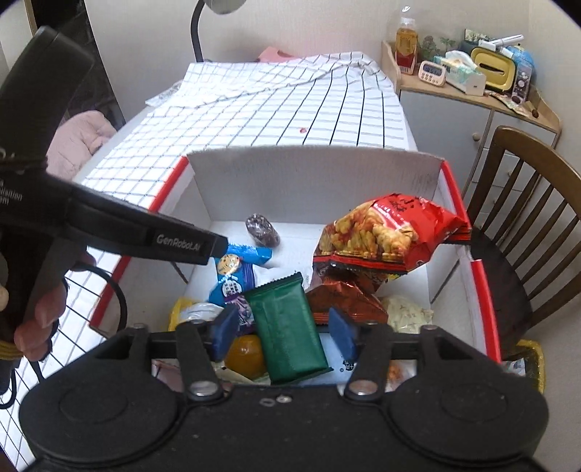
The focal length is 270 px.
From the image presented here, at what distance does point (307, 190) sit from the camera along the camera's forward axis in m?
0.29

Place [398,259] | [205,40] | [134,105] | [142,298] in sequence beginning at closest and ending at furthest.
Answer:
1. [398,259]
2. [142,298]
3. [205,40]
4. [134,105]

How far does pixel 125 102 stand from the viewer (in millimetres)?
1073

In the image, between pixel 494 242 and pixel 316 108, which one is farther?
pixel 494 242

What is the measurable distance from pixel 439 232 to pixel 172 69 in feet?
4.04

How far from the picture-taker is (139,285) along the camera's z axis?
215 millimetres

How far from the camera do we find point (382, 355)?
0.07 meters

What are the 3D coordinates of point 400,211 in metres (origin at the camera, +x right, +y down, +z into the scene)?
(0.077, -0.024, 0.171)

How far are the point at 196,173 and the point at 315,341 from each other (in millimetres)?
226

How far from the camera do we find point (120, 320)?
0.18 meters

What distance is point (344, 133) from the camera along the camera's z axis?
0.47 metres

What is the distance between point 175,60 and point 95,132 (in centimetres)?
48.2

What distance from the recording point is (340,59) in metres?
0.66

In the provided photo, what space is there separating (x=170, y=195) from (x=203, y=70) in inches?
30.46

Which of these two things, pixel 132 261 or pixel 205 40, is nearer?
pixel 132 261

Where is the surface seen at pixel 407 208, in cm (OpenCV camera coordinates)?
(8.5, -2.7, 17.4)

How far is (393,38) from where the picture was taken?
605 mm

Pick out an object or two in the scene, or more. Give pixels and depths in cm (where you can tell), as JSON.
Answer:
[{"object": "lamp stem", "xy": [195, 32], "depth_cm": 66.1}, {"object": "cabinet", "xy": [468, 108], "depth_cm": 54.9}, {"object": "box", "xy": [312, 174], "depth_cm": 27.7}, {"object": "green packet", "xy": [286, 326], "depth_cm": 20.9}, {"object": "wooden chair", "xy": [526, 203]}, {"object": "brown packet", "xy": [345, 301]}]
